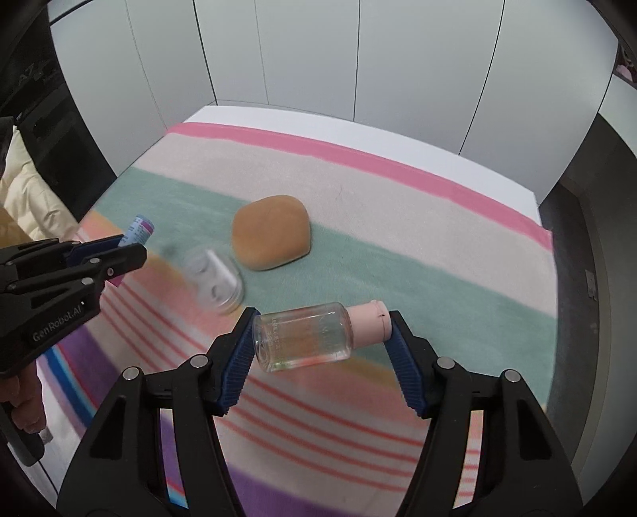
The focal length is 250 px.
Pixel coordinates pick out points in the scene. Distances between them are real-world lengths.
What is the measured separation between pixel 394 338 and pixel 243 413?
0.109 metres

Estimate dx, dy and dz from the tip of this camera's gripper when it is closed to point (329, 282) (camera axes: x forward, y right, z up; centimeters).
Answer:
(4.6, 0.6, 1.4)

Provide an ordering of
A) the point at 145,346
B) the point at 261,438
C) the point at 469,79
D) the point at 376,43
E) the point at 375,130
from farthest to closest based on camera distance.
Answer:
1. the point at 376,43
2. the point at 469,79
3. the point at 375,130
4. the point at 145,346
5. the point at 261,438

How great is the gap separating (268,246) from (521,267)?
0.750 feet

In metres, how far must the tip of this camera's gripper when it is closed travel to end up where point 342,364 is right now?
0.042

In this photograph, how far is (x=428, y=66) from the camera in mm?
602

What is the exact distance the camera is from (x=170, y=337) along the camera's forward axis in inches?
5.97

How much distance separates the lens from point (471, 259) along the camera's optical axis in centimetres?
18.1

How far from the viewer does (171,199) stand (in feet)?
0.735

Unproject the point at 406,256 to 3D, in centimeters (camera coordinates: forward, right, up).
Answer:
(18.4, 6.8, -0.5)

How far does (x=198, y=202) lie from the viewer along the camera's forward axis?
220 mm

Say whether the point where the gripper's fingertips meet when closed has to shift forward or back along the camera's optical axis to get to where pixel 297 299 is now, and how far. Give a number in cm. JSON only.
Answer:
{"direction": "forward", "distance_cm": 3.9}

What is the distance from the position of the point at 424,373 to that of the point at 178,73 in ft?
4.826

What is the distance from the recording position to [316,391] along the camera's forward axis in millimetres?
136

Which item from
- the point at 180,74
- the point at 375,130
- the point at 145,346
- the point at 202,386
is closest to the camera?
the point at 202,386

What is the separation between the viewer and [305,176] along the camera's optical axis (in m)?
0.232

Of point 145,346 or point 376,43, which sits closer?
point 145,346

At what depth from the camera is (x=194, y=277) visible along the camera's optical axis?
0.170m

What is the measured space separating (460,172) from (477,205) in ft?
0.163

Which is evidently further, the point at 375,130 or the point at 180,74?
the point at 180,74

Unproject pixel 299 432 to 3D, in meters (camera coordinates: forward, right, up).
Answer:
(0.121, -0.012, -0.113)

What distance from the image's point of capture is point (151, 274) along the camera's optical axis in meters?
0.179

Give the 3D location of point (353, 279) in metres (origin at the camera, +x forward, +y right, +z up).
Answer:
(0.176, 0.025, -0.021)

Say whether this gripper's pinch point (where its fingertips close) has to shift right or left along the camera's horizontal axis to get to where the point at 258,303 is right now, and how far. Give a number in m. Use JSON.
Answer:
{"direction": "left", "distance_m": 0.044}

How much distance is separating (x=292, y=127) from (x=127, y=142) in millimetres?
1120

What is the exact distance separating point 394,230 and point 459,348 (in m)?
0.108
